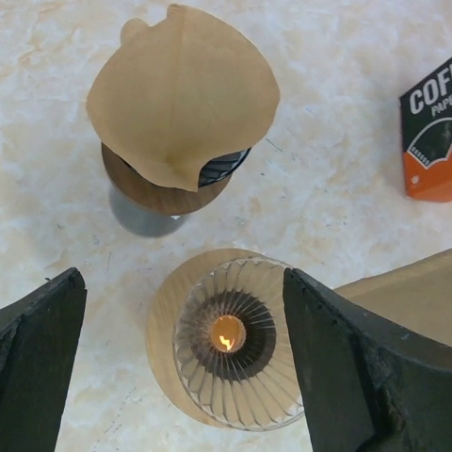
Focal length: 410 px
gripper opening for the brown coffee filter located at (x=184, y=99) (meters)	0.087
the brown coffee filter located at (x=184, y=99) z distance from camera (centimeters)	27.8
